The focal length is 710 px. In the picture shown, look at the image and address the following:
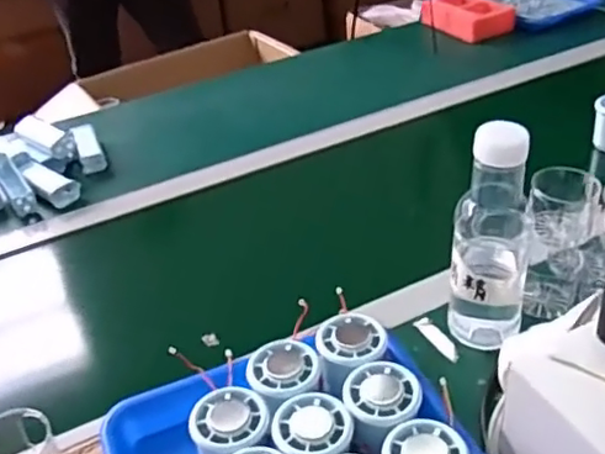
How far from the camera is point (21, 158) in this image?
934mm

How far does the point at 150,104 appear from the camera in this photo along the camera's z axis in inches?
45.65

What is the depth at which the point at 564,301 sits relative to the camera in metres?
0.673

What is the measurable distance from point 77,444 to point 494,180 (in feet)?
1.292

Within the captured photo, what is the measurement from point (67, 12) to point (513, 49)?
1273 millimetres

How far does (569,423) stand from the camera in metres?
0.446

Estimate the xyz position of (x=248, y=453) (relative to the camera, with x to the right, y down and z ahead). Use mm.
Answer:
(-37, 155, 495)

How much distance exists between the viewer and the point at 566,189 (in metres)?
0.652

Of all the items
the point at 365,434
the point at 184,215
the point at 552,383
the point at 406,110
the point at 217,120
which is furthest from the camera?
the point at 184,215

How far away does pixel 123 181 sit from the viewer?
0.962 m

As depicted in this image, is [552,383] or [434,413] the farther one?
[434,413]

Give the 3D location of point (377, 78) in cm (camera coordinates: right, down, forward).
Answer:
(12.7, -25.3, 119.1)

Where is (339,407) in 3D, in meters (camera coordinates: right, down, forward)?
(0.027, 0.131, 0.524)

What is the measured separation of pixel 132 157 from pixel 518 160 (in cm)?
62.4

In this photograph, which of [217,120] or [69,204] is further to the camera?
[217,120]

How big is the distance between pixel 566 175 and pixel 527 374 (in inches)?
9.72

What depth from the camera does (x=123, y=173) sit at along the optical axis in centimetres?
97.4

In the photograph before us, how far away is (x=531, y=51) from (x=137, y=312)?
992 millimetres

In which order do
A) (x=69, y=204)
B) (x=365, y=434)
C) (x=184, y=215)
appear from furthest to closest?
(x=184, y=215)
(x=69, y=204)
(x=365, y=434)

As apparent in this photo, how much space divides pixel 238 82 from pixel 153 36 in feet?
3.002

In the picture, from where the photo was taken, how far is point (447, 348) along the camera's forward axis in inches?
25.10

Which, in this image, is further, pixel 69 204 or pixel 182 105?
pixel 182 105

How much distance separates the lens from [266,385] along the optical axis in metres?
0.548
